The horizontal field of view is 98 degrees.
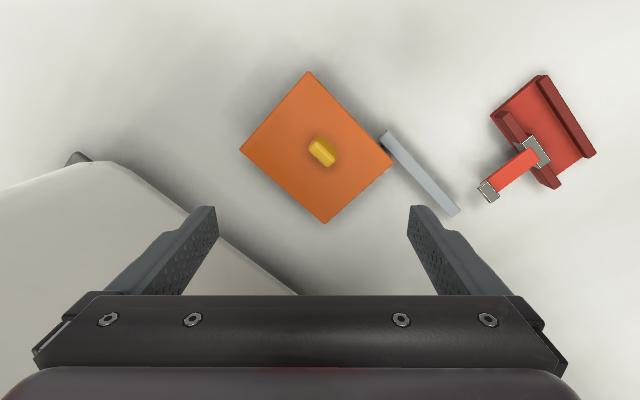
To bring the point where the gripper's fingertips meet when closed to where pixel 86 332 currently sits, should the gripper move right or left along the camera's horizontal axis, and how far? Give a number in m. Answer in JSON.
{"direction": "left", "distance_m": 0.050}

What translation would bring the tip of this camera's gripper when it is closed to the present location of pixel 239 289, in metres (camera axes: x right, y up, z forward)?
(-0.079, -0.081, 0.128)

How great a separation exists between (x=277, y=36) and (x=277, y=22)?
0.038ft

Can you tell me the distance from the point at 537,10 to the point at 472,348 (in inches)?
13.16

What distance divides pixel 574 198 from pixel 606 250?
101 millimetres

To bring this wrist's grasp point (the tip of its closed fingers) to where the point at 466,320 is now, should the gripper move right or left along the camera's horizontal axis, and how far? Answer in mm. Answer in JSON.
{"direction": "right", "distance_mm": 39}

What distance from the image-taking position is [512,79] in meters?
0.28

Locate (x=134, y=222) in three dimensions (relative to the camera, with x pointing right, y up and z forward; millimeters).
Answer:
(-167, -20, 252)

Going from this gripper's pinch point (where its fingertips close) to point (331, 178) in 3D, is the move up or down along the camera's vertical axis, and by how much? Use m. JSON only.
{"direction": "up", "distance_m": 0.034}

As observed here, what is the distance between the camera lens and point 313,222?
349mm

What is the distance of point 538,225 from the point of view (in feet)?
1.15

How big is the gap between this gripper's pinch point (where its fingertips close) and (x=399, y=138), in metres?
0.19

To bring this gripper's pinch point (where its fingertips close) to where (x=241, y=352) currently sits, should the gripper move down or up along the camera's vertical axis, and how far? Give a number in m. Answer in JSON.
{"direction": "down", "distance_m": 0.021}

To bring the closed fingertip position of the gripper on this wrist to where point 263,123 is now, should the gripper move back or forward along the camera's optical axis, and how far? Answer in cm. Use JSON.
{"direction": "forward", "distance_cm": 10.1}

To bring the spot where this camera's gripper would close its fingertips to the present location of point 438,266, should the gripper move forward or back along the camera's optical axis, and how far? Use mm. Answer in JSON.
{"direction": "back", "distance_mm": 44}

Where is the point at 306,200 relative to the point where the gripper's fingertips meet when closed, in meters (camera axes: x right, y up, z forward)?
(-0.010, 0.011, 0.132)

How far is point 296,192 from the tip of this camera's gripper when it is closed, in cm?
13.2

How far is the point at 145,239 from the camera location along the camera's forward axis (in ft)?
0.81

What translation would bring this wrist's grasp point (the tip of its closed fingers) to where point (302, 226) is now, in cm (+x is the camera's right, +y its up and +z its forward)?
(-1.8, -2.1, 18.8)

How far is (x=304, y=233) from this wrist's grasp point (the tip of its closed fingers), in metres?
0.20
